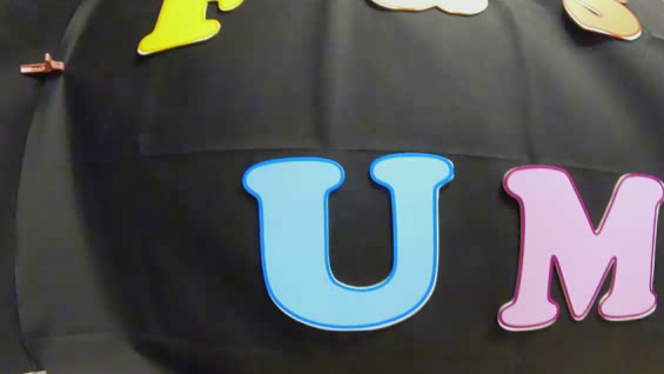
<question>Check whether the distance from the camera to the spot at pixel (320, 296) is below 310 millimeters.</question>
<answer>No</answer>
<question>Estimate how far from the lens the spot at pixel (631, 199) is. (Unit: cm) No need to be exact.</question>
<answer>58 centimeters.</answer>
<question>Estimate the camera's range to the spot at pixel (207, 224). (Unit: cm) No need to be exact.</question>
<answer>It's about 63 centimeters away.</answer>
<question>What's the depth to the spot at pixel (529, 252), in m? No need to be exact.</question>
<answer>Estimated at 0.59 meters.</answer>
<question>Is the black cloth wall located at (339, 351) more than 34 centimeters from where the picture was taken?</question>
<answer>Yes</answer>
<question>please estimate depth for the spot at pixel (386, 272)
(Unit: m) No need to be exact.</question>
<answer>Somewhere near 0.61 meters.</answer>
